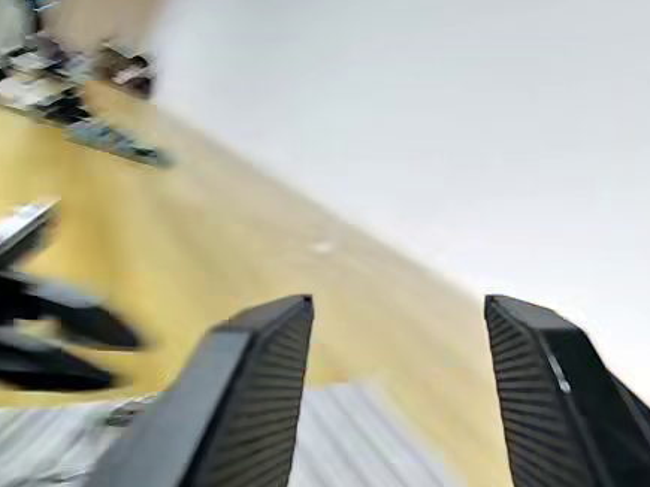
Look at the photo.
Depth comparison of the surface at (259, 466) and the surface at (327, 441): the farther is the surface at (327, 441).
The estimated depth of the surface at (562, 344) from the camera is 6.7 cm.
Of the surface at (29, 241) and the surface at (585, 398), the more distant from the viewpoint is the surface at (29, 241).
